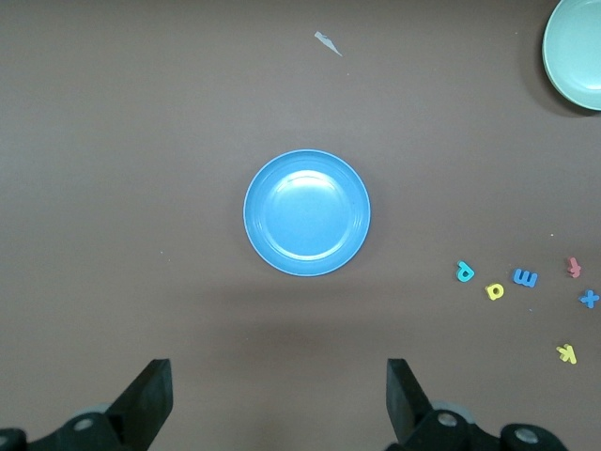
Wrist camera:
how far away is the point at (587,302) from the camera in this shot 587 mm
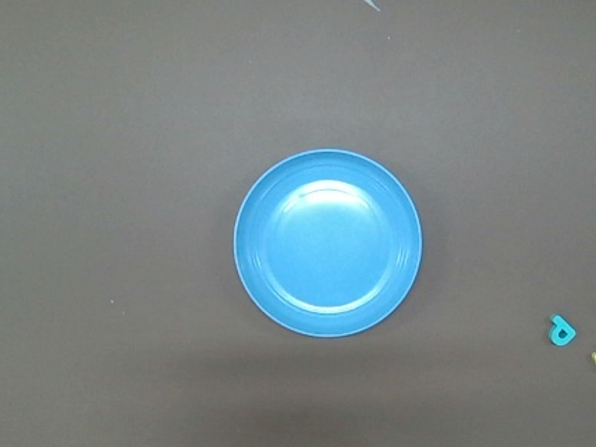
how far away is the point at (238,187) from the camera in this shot 596 mm
